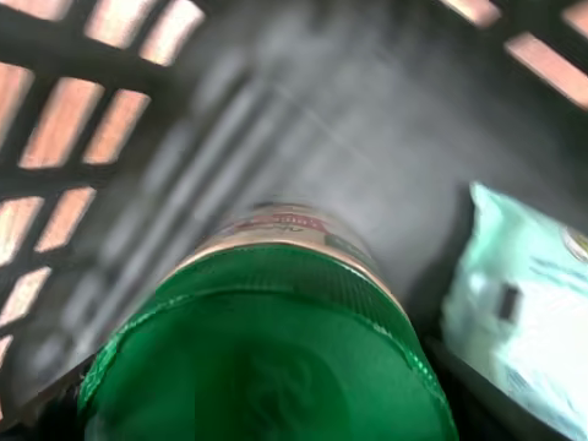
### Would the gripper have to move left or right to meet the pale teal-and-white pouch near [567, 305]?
right

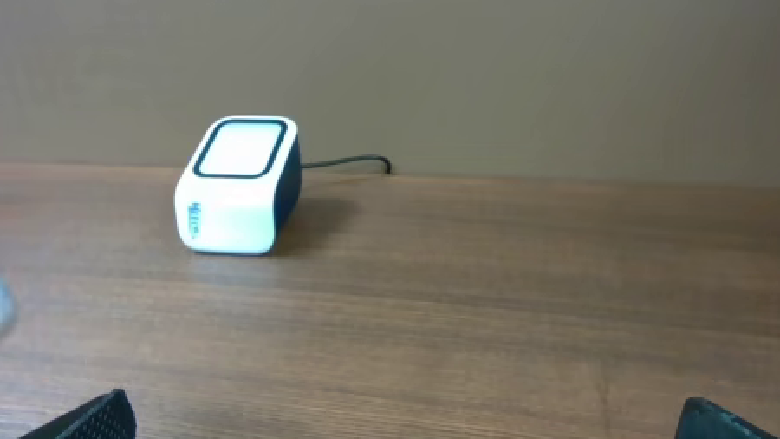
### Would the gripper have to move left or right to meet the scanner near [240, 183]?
left

